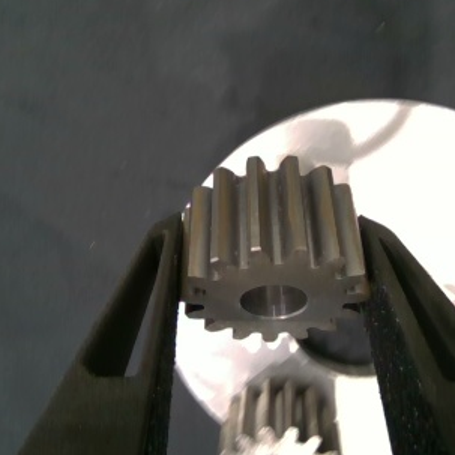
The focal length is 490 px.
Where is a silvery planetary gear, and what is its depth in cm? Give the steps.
Pixel: (275, 277)
Edge pixels: (185, 252), (361, 245)
Span in pixels = √((361 − 185)² + (252 − 245)²) = 176 px
Actual span ≈ 3.8 cm
Depth = focal length × actual span ÷ span in pixels = 490 × 3.8 ÷ 176 = 10.6 cm
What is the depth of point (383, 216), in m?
0.148
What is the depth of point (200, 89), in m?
0.150
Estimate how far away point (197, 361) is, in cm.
17.4
